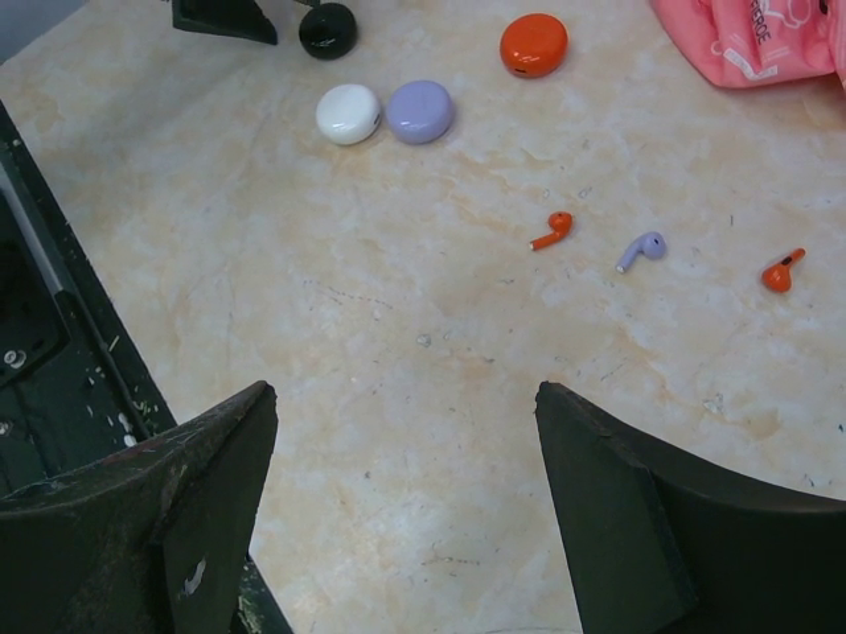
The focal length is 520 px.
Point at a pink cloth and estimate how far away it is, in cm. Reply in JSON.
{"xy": [742, 42], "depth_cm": 32.8}
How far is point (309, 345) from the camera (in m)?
0.35
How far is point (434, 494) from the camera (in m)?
0.30
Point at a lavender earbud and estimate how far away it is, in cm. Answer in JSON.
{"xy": [651, 243], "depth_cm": 31.6}
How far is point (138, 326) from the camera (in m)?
0.38
